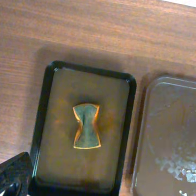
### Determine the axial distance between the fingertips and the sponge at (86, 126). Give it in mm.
236mm

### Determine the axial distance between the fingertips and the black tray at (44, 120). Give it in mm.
249mm

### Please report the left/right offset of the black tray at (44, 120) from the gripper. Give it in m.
left: 0.164m

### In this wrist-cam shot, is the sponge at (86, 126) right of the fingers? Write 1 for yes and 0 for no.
0

